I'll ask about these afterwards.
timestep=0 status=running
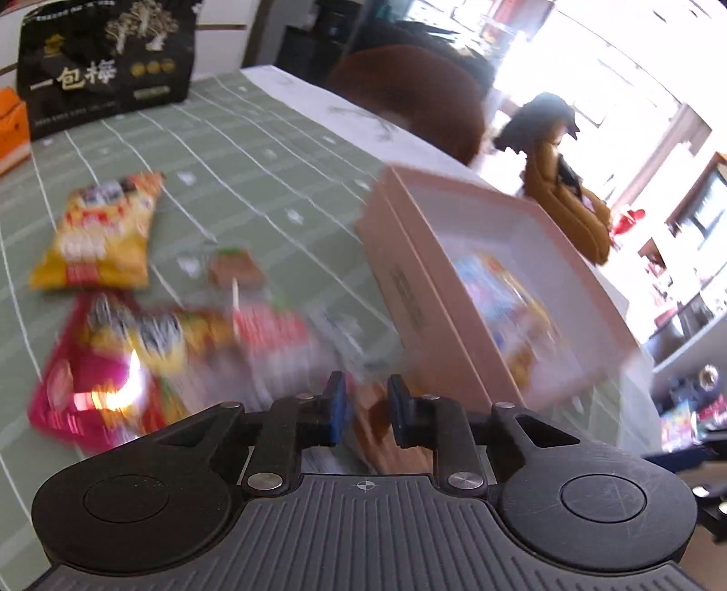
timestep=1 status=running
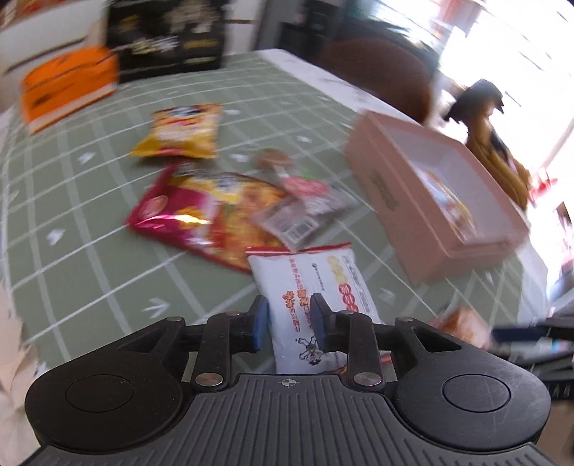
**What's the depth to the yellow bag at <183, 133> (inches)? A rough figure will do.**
9 inches

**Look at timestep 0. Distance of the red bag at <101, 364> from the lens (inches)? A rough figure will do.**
5 inches

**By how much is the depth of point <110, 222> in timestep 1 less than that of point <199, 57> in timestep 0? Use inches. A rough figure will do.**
28 inches

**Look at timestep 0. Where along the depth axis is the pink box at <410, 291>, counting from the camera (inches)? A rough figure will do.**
9 inches

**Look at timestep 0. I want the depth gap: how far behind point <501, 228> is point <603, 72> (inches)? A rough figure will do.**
99 inches

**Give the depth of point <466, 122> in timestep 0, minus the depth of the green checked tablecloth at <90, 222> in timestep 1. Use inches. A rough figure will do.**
25 inches

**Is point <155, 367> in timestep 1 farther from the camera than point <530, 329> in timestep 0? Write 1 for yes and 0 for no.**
0

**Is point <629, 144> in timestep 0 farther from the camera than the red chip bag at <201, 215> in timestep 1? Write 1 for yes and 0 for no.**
1

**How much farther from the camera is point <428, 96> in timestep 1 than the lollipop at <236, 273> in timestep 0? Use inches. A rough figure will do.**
24 inches

